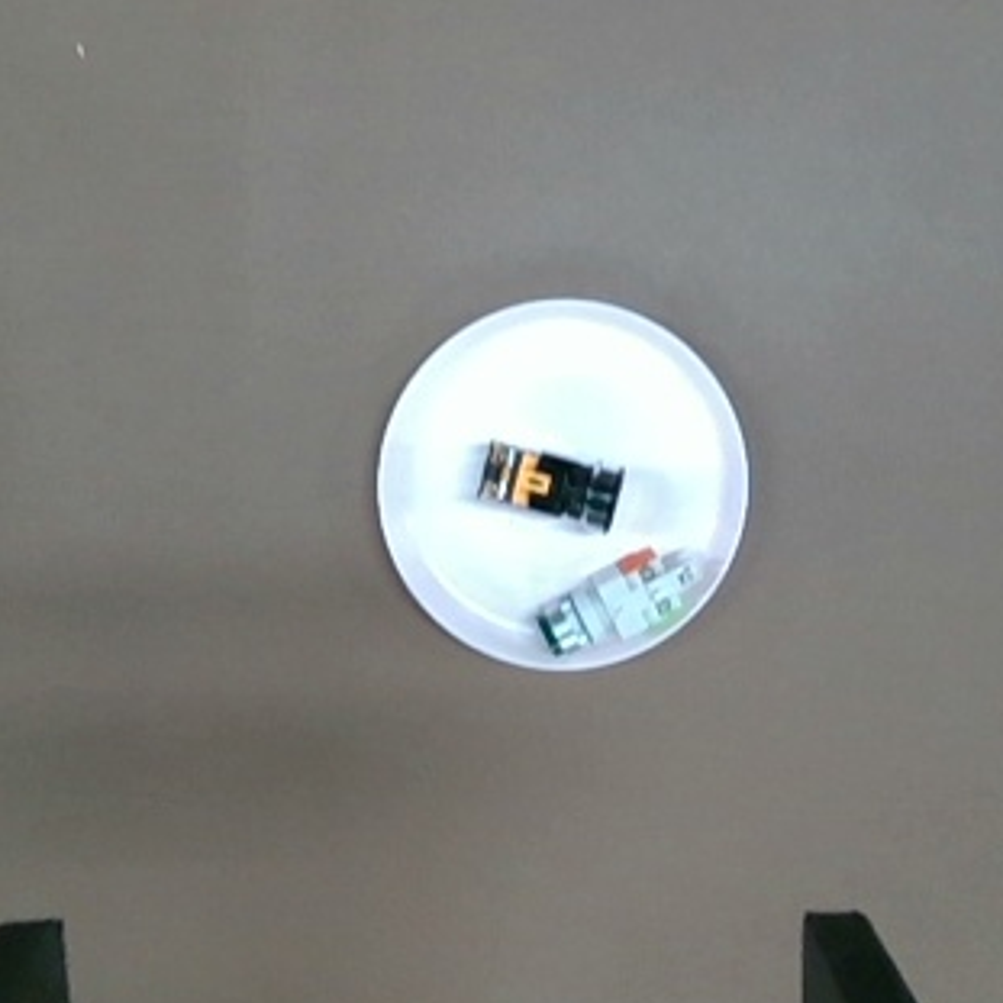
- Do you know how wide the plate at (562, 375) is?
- Something like 18.5 cm.
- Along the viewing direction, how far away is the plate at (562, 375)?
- Looks like 62.9 cm.
